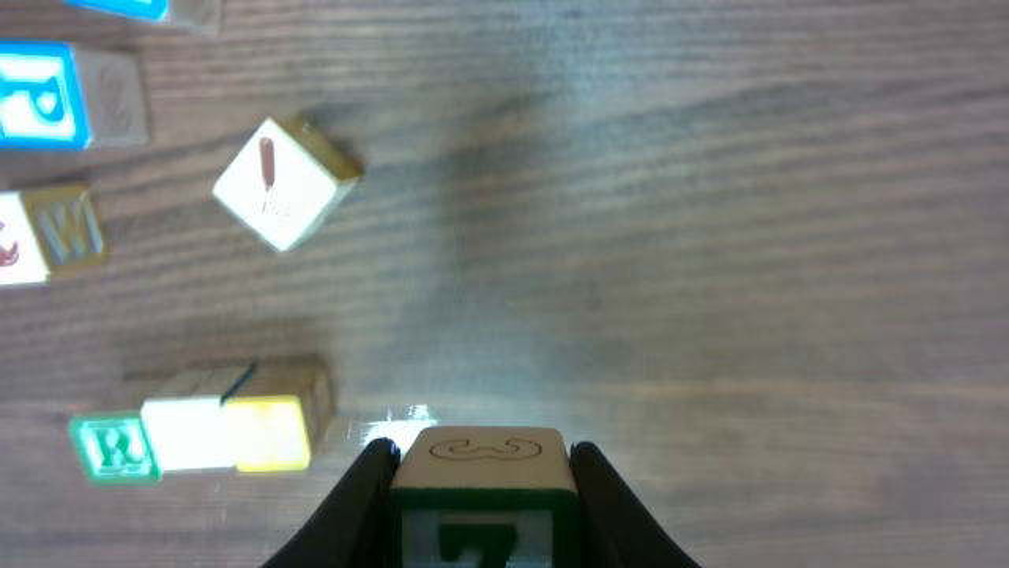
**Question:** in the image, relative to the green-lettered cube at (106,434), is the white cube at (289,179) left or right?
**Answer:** right

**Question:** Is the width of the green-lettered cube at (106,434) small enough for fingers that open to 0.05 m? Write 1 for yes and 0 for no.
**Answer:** 1

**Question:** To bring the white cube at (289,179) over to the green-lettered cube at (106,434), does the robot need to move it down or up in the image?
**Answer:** down

